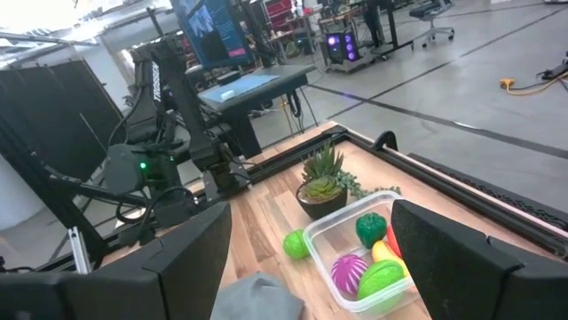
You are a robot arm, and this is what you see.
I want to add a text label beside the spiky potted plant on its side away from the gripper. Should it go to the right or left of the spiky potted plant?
right
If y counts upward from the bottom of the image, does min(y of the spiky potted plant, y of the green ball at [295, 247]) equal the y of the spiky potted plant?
no
